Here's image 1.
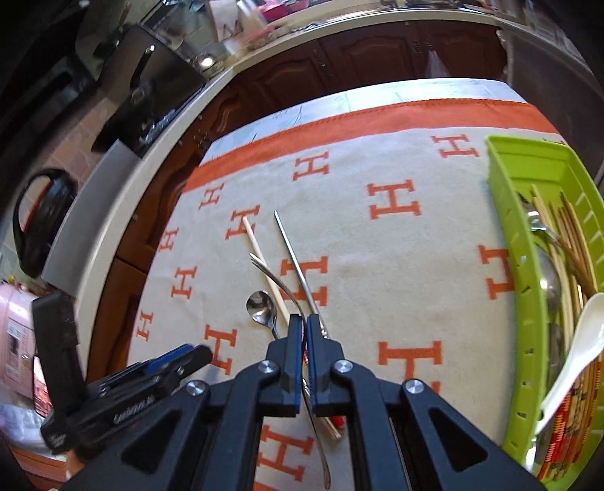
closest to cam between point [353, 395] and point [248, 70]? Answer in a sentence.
Point [353, 395] sits closer.

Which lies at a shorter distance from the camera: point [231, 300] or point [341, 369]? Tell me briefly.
Should be point [341, 369].

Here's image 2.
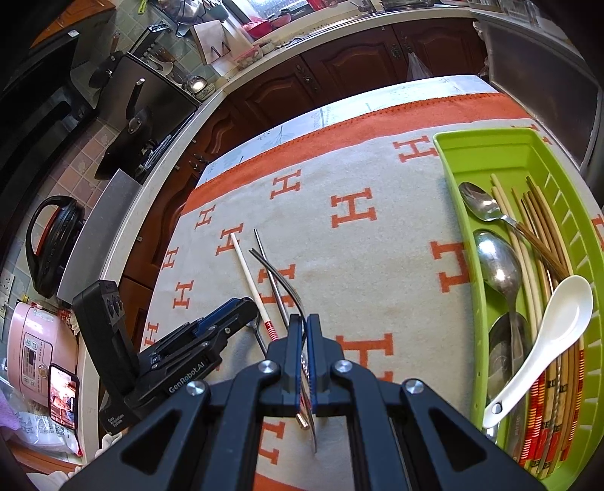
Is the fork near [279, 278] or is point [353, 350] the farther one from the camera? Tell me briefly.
Probably the fork near [279, 278].

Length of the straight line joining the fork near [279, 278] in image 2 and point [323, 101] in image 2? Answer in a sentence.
I'd say 86.2 cm.

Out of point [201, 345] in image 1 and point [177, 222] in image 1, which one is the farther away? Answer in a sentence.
That would be point [177, 222] in image 1.

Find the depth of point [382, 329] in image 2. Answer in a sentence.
Its depth is about 16.0 cm.

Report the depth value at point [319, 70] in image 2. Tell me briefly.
Around 65.1 cm.

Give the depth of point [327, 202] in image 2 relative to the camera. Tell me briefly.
24.8 cm from the camera.

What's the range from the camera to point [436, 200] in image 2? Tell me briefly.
18.2 cm.

